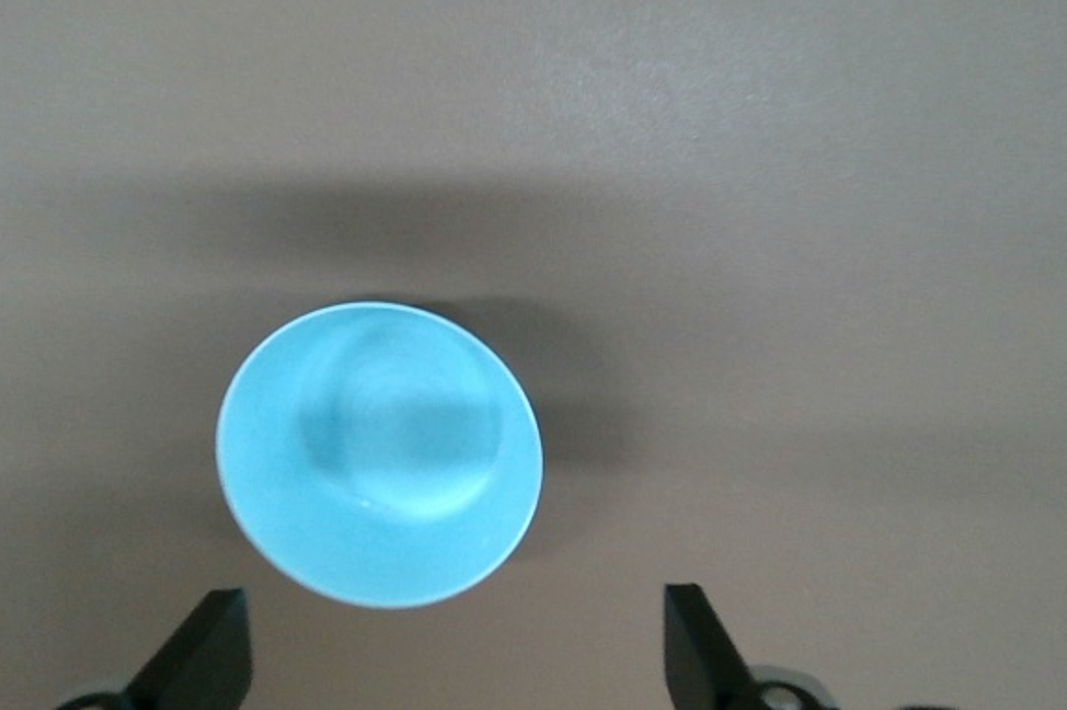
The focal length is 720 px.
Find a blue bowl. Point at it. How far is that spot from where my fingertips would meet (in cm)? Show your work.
Where the fingertips would meet: pixel (457, 603), depth ≈ 16.4 cm
Blue bowl: pixel (378, 445), depth ≈ 31.7 cm
Forward = object depth - fingertip depth = 31.7 - 16.4 = 15.3 cm
Right of the fingertips ≈ -4.5 cm
Down from the fingertips ≈ -1.4 cm
Straight-line distance = √(forward² + right² + down²) = √(15.3² + (-4.5)² + (-1.4)²) = 16.0 cm
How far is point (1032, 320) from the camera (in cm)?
29.1
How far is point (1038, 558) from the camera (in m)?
0.316
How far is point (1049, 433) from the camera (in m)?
0.302
